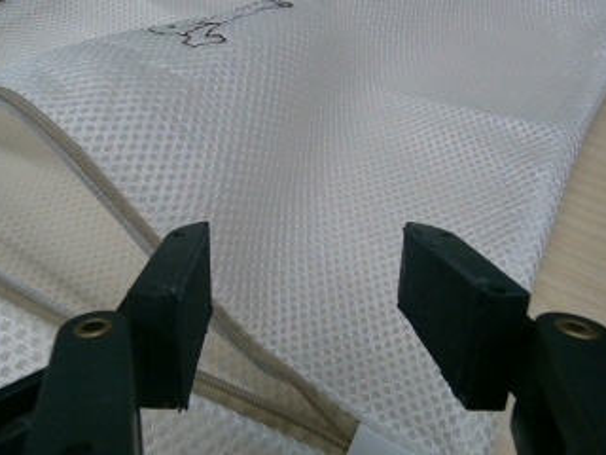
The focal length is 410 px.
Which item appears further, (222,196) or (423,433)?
(222,196)

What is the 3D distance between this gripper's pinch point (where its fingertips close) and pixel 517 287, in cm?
5.4

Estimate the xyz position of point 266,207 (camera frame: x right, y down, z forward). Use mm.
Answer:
(-16, -9, 178)

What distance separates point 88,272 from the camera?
0.172m

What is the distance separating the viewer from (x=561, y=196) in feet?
0.725

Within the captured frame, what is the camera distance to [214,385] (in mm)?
132

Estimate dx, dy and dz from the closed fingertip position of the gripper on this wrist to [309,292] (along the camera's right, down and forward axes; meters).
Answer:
(0.003, 0.020, 0.056)

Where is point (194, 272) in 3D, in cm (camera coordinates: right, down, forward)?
(-2.1, 0.9, 7.9)

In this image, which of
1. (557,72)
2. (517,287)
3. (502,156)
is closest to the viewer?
(517,287)

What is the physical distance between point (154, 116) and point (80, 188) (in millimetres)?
73

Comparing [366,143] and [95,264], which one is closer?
[95,264]

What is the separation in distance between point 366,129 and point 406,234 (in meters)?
0.141

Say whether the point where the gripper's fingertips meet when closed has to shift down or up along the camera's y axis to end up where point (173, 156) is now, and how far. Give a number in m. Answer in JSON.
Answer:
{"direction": "up", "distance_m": 0.034}

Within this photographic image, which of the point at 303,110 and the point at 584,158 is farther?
the point at 584,158

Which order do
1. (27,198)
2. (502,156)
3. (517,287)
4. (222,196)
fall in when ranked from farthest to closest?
1. (502,156)
2. (27,198)
3. (222,196)
4. (517,287)

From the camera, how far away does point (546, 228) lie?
192 millimetres

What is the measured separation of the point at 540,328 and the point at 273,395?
98 millimetres

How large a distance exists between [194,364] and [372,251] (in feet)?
0.386

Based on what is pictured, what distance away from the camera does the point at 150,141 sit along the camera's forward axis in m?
0.151

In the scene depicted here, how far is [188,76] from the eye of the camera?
171mm

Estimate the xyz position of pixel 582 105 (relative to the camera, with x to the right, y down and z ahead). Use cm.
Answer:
(16.0, -7.1, 24.9)

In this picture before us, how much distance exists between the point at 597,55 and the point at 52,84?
0.323 meters

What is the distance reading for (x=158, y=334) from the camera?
2.72 inches

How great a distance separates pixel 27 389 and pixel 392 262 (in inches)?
5.78

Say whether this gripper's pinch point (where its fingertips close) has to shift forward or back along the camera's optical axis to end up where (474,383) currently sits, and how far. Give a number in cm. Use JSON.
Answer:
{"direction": "back", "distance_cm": 3.6}

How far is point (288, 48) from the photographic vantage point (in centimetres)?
20.4

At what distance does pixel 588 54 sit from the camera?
286 millimetres
